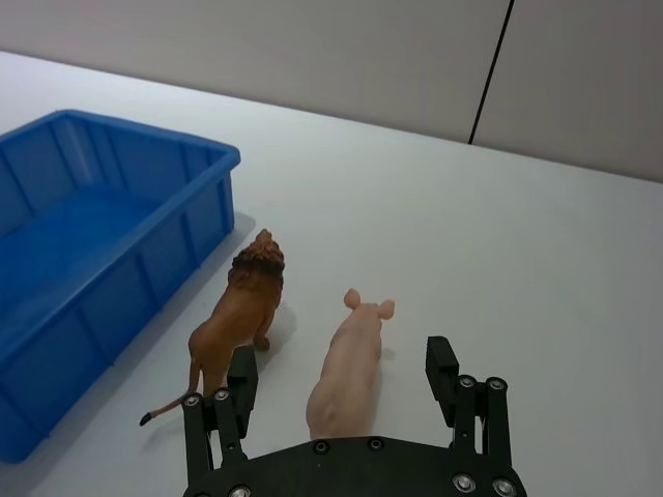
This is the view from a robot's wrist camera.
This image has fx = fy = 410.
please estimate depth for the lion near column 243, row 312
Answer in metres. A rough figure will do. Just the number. 0.23
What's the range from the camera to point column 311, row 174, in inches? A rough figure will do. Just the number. 17
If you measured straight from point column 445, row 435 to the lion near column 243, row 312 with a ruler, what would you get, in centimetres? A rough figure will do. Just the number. 14
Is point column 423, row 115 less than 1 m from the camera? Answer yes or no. yes
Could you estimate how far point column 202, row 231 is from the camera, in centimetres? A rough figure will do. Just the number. 31
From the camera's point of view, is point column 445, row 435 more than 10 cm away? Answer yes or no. yes
